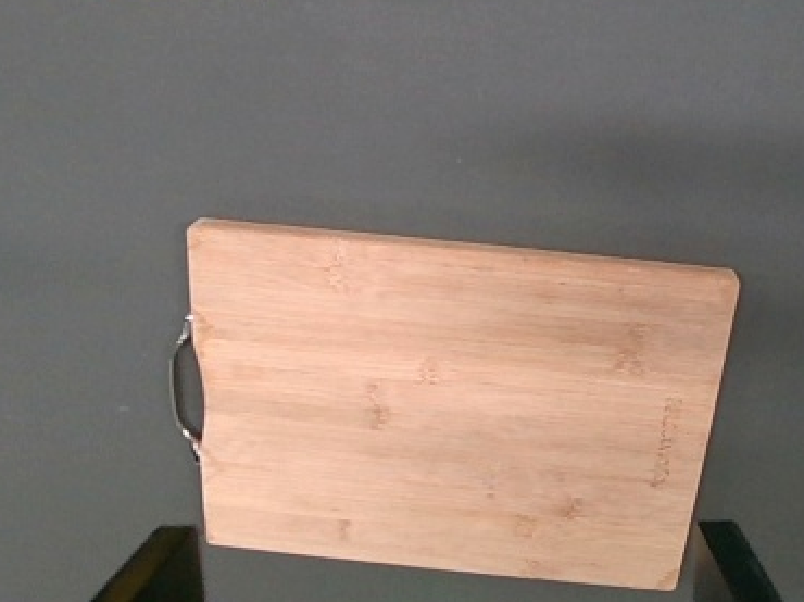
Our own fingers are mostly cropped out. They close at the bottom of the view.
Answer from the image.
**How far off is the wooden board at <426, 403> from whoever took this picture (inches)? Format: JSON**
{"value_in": 21}

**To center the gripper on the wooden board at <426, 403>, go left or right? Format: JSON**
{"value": "left"}

